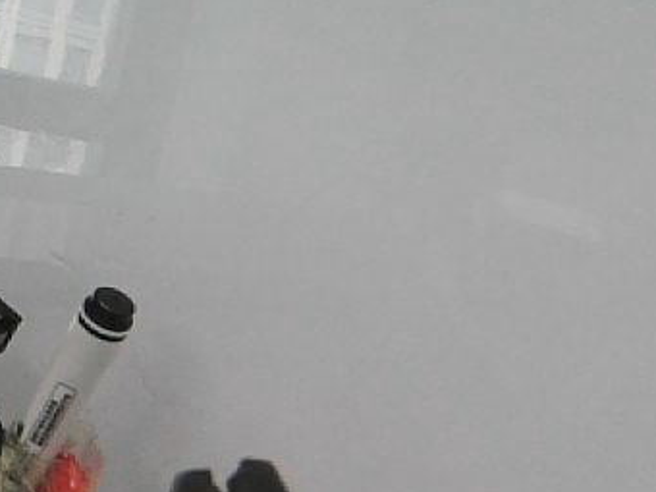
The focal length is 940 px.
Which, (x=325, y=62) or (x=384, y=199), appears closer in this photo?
(x=384, y=199)

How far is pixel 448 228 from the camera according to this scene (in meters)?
0.361

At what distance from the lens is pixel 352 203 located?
1.308 ft

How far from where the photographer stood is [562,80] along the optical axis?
334 millimetres

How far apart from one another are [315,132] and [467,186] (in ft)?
0.288

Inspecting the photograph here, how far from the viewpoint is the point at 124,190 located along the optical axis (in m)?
0.526

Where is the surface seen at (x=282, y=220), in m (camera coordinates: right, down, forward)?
(-0.021, -0.011, 0.428)

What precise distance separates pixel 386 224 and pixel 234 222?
0.097 m

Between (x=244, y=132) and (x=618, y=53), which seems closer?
(x=618, y=53)

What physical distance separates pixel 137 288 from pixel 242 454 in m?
0.122

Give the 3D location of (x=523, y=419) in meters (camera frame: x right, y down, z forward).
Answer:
(0.067, 0.060, 0.332)

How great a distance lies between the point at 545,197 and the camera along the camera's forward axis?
334 millimetres

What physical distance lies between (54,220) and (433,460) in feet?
1.053

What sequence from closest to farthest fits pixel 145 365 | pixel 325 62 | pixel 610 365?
pixel 610 365 → pixel 325 62 → pixel 145 365

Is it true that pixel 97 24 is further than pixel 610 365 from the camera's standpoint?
Yes

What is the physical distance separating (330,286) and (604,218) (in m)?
0.124

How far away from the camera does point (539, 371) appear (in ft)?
1.080

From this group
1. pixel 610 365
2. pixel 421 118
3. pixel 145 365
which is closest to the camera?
pixel 610 365

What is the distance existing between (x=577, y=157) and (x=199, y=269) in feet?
0.684

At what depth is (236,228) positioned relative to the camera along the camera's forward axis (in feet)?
1.481

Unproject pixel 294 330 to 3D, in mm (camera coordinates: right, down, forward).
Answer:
(-15, 38, 416)

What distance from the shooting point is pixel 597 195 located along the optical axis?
1.051ft

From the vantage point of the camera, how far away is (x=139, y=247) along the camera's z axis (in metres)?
0.509
